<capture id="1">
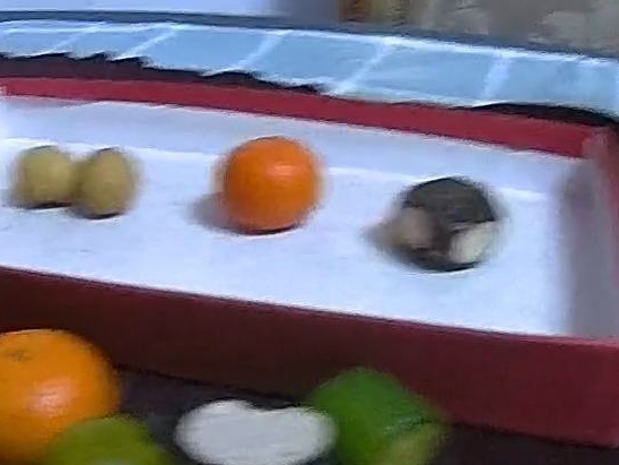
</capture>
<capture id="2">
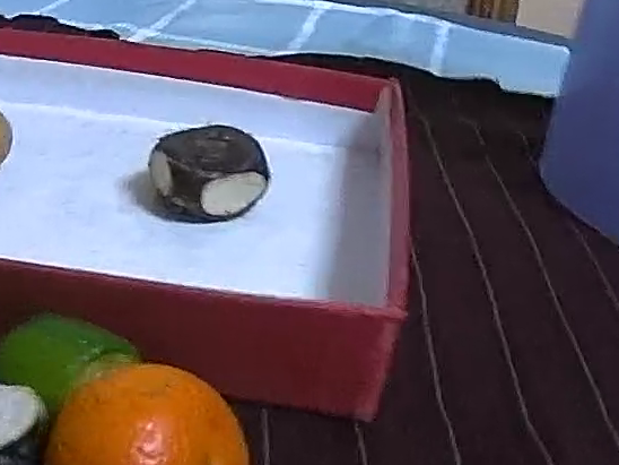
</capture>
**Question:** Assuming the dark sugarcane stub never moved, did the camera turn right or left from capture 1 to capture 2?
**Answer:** right

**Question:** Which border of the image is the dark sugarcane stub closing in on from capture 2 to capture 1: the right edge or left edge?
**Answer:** right edge

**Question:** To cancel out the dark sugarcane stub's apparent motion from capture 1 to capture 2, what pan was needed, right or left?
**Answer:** left

